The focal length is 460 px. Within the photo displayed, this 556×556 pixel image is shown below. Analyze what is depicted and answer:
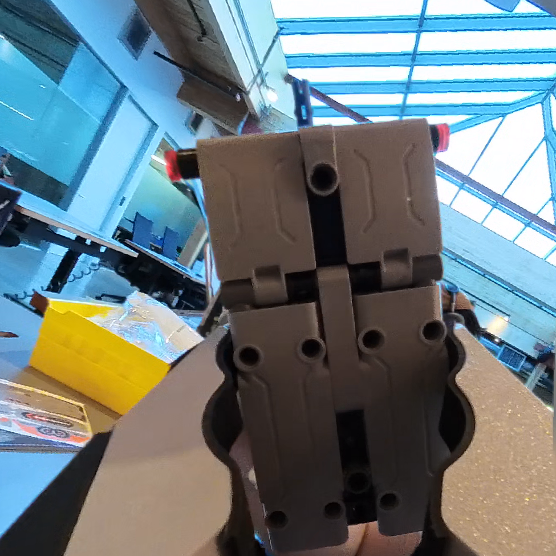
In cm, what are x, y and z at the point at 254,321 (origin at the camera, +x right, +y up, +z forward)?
(-0.5, -1.3, 11.4)

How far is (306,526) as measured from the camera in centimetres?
11.7

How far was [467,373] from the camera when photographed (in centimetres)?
9.9

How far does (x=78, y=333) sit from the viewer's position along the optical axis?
0.69 meters

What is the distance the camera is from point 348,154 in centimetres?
11.2

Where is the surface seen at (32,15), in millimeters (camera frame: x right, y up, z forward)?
(-2228, 2335, 5393)

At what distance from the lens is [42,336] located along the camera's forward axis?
2.290 ft

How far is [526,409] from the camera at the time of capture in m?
0.09

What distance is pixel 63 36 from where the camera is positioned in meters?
5.77

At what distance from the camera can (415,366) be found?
0.11 m

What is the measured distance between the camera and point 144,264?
5141mm
